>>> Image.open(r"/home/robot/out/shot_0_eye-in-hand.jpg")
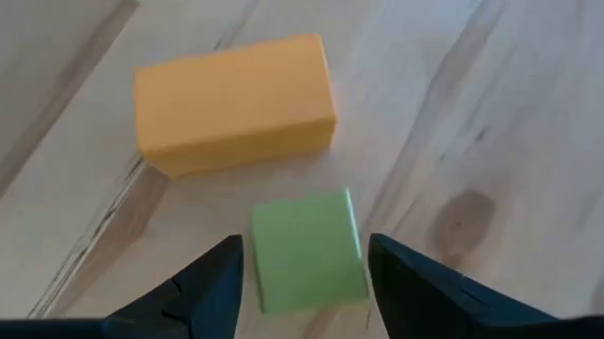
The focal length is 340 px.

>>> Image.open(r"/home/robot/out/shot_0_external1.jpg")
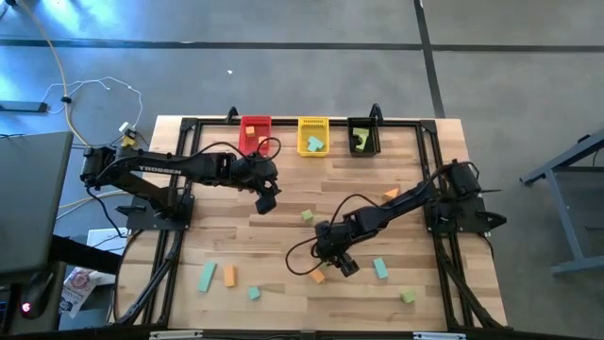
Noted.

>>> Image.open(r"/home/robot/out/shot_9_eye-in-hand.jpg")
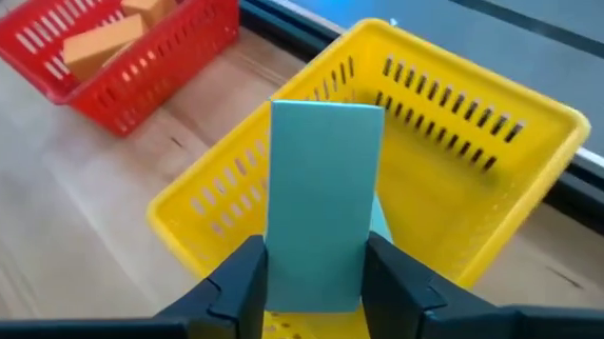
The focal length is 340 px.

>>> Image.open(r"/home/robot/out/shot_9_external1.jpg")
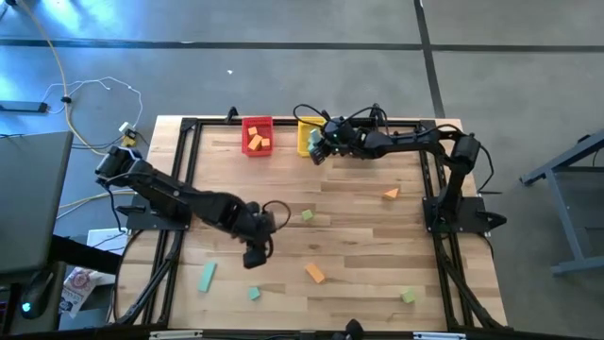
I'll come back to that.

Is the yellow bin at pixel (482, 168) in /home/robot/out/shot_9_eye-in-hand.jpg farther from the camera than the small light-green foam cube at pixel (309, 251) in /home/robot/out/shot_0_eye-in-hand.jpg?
Yes.
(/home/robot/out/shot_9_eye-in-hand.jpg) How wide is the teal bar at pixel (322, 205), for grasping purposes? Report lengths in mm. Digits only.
28
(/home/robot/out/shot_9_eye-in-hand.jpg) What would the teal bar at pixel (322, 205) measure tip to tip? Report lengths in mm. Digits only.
58
